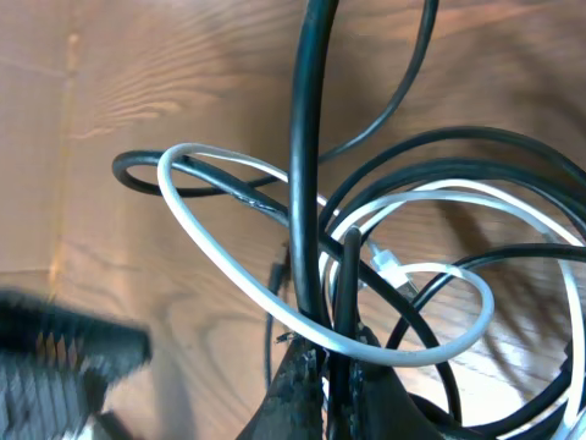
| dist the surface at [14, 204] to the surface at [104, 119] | 30.5 cm |
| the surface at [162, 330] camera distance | 43.9 cm |
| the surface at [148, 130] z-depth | 50.4 cm |
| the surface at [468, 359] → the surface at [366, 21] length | 19.9 cm |
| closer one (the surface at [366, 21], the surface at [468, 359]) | The surface at [468, 359] |
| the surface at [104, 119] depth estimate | 64.4 cm |
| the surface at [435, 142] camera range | 19.6 cm |
